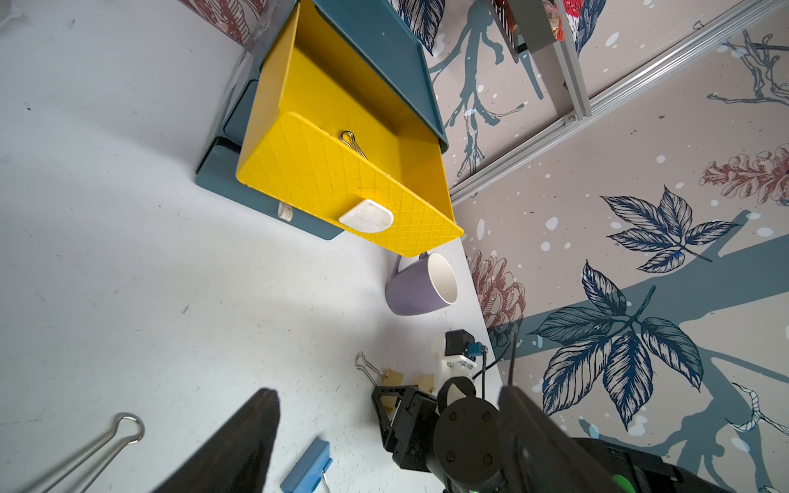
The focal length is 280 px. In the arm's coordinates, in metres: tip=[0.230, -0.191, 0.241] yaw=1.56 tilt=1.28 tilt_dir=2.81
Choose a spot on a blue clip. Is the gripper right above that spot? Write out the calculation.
Blue clip: at (310, 461)
Going straight down, the gripper lands at: (174, 442)
Error right in the image ≈ 0.121 m
Error up in the image ≈ -0.009 m
Image right, in the arm's axes = (cos(yaw), sin(yaw)) = (cos(1.56), sin(1.56)) = (0.011, 1.000)
Image up, in the arm's axes = (-sin(yaw), cos(yaw)) = (-1.000, 0.011)
Move = error right · image right + error up · image up = 0.121 · (0.011, 1.000) + (-0.009) · (-1.000, 0.011) = (0.010, 0.121) m
Target = tip + move = (0.230, -0.191) + (0.010, 0.121) = (0.240, -0.070) m
Distance to move = √(0.010² + 0.121²) = 0.121 m
Lined up (within 0.02 m)? 0.121 ≥ 0.02, so no
